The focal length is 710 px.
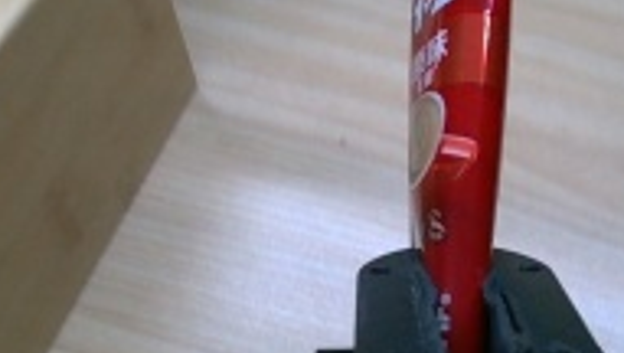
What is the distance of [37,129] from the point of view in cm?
17.2

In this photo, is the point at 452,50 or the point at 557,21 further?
the point at 557,21

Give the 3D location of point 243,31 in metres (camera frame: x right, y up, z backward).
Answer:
(-0.023, 0.050, -0.260)

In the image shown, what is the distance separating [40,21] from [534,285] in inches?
4.95

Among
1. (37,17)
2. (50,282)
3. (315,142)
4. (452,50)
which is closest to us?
(452,50)

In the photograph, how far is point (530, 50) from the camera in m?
0.246

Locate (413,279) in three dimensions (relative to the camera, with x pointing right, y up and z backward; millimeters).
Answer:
(14, -14, -94)

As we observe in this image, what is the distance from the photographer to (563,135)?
0.734 ft

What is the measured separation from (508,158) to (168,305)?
11.1 cm

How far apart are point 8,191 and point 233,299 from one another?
63 millimetres

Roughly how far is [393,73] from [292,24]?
42 millimetres

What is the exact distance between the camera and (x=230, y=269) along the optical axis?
0.204m

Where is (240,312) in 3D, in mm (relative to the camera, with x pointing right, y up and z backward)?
(-19, -38, -196)

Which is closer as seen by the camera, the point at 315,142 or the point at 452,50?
the point at 452,50

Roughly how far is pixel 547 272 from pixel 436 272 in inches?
0.61

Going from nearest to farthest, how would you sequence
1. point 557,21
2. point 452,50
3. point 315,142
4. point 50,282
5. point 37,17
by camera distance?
1. point 452,50
2. point 37,17
3. point 50,282
4. point 315,142
5. point 557,21

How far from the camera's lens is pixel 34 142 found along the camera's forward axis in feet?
0.566

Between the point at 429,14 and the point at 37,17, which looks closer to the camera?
the point at 429,14

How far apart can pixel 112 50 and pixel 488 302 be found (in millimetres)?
137

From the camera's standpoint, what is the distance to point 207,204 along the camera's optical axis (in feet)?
0.714

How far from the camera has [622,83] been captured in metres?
0.235

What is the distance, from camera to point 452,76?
3.70 inches

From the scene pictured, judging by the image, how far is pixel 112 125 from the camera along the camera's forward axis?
0.660 feet
